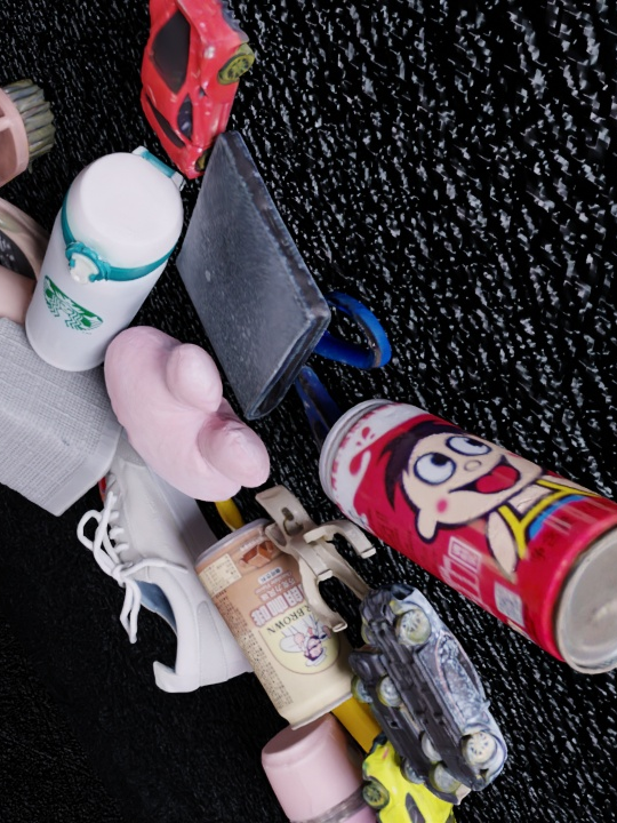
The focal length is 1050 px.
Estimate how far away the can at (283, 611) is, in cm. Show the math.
Opposite edges: (227, 534), (332, 710)
Real size ≈ 12.4 cm
Size in pixels = sqrt((332 - 227)^2 + (710 - 534)^2) = 205 px
Depth = focal length * real size / size in pixels = 1050 * 12.4 / 205 = 63.5 cm
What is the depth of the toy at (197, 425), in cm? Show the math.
Opposite edges: (125, 328), (229, 499)
Real size ≈ 11.8 cm
Size in pixels = sqrt((229 - 125)^2 + (499 - 328)^2) = 200 px
Depth = focal length * real size / size in pixels = 1050 * 11.8 / 200 = 62.0 cm
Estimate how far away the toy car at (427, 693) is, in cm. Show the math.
Opposite edges: (370, 591), (479, 790)
Real size ≈ 11.0 cm
Size in pixels = sqrt((479 - 370)^2 + (790 - 591)^2) = 227 px
Depth = focal length * real size / size in pixels = 1050 * 11.0 / 227 = 50.9 cm
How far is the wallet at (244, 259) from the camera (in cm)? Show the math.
Opposite edges: (227, 132), (253, 420)
Real size ≈ 13.5 cm
Size in pixels = sqrt((253 - 227)^2 + (420 - 132)^2) = 289 px
Depth = focal length * real size / size in pixels = 1050 * 13.5 / 289 = 49.0 cm
